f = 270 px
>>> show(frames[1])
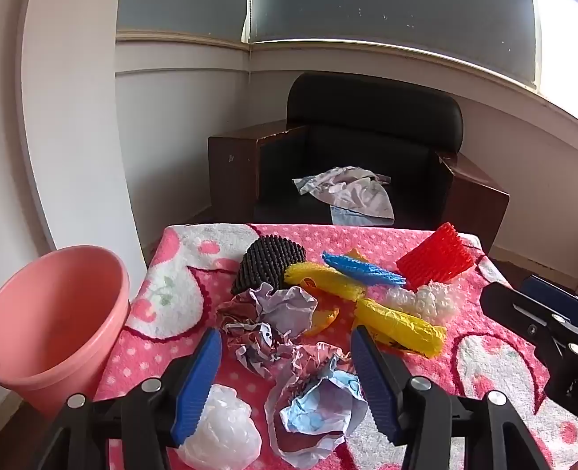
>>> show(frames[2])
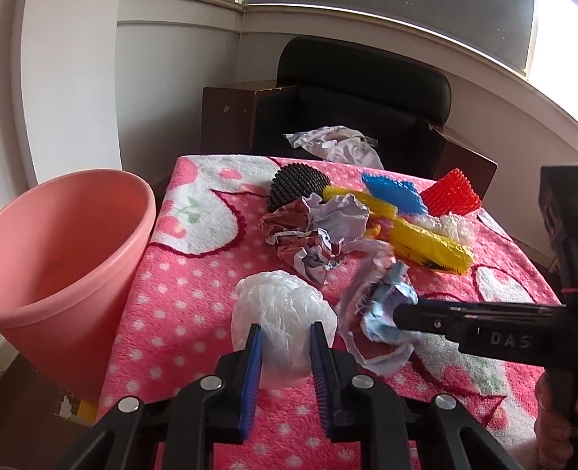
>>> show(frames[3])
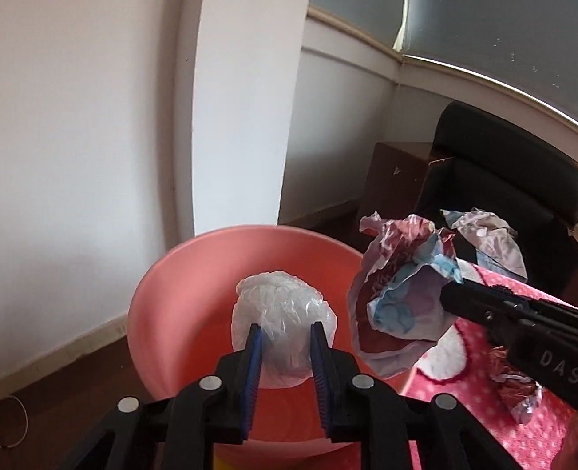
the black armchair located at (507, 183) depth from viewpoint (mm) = 897
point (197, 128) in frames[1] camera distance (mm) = 1224
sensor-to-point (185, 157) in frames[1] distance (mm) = 1213
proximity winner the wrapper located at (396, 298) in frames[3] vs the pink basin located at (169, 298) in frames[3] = wrapper
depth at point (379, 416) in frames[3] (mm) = 59
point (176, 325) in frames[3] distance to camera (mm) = 249
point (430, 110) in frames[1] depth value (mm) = 996
